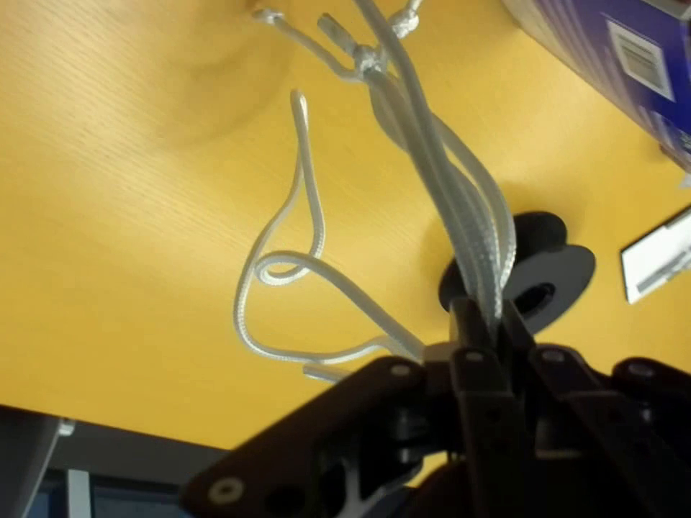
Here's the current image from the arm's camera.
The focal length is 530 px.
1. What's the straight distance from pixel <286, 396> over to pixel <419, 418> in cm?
66.0
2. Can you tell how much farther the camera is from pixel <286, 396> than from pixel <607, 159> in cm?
12.9
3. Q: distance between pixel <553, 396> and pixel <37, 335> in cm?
53.7
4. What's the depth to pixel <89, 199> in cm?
44.3
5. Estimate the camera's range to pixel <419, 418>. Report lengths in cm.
12.0
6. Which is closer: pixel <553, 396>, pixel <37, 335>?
pixel <553, 396>
